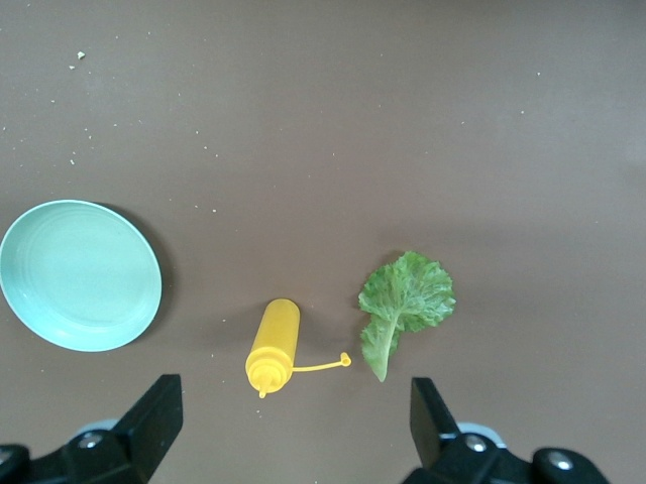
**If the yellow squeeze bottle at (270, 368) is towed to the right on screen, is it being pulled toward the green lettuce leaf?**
Yes.

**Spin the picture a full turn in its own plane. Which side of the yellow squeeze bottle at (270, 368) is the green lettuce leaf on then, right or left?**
Right.

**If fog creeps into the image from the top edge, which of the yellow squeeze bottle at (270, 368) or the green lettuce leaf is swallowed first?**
The green lettuce leaf.

